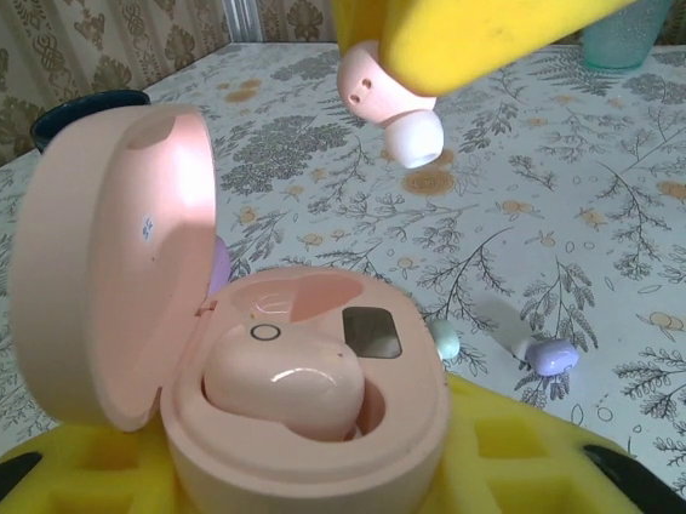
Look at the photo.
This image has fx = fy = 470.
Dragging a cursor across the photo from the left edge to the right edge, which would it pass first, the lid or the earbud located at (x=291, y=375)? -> The lid
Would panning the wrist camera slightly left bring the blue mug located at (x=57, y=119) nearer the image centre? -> Yes
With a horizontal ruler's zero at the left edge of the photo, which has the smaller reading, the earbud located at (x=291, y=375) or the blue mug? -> The blue mug
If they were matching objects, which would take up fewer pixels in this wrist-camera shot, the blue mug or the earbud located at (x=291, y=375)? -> The blue mug
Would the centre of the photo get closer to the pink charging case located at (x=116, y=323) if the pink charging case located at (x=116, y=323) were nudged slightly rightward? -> Yes
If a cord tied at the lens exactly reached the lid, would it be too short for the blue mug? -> Yes
